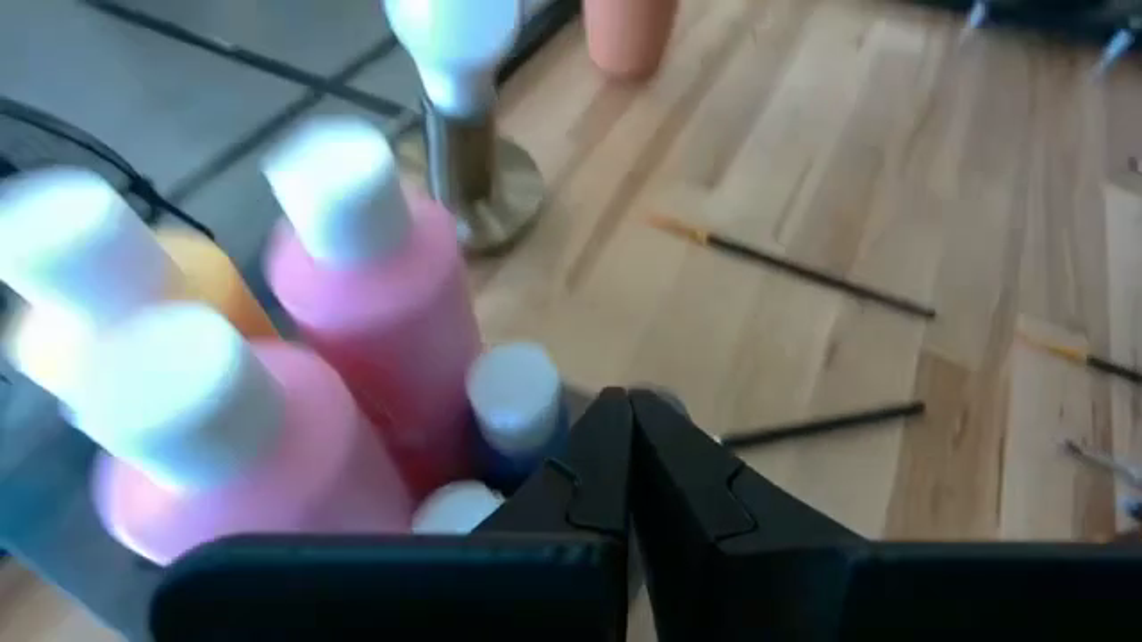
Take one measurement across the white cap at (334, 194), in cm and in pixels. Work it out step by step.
Actual size ~ 2.6 cm
Edge pixels: (290, 217), (395, 164)
Apparent size = sqrt((395 - 290)**2 + (217 - 164)**2) = 118 px
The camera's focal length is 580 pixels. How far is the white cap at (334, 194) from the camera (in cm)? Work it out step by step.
Depth = focal length * actual size / apparent size = 580 * 2.6 / 118 = 12.8 cm
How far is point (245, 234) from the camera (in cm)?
153.5
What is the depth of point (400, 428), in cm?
17.3
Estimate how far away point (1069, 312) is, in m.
0.31
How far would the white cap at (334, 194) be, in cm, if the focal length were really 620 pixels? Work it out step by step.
Depth = focal length * actual size / apparent size = 620 * 2.6 / 118 = 13.7 cm
